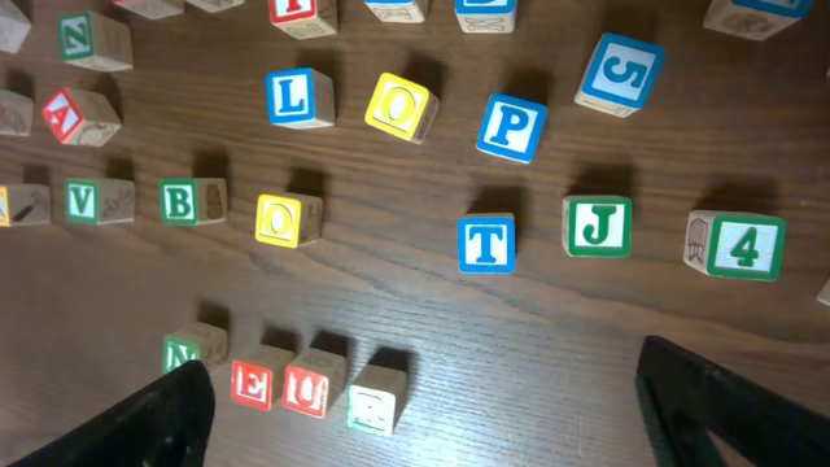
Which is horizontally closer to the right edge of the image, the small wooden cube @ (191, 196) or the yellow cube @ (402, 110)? The yellow cube
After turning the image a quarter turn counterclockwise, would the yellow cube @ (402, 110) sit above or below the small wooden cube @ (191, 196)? Above
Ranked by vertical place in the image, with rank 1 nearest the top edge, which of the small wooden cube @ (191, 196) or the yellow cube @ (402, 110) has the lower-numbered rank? The yellow cube
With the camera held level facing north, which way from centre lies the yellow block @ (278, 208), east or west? West
